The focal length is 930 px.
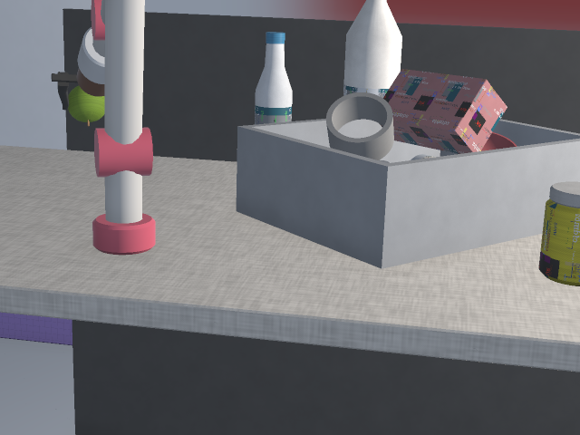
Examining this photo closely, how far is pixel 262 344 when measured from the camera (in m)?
2.054

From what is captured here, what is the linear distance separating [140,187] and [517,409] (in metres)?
1.197

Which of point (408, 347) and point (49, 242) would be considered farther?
point (49, 242)

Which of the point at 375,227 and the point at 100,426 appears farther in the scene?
the point at 100,426

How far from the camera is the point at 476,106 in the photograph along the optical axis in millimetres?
1255

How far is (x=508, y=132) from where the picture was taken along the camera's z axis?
1.380 m

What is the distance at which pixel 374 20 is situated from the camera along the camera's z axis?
4.653ft

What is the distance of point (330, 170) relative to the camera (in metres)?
1.115

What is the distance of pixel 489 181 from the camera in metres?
1.144

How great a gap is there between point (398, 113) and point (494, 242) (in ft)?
0.853

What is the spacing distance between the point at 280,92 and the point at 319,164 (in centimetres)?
37.0

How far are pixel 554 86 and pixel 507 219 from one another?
0.714m

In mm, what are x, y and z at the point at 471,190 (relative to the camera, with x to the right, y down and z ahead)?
(221, -33, 1128)

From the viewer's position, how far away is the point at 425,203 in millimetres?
1083

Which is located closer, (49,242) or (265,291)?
(265,291)

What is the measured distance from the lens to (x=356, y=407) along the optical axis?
2050 mm

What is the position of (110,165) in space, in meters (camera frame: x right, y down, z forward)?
(-0.205, -0.059, 1.057)
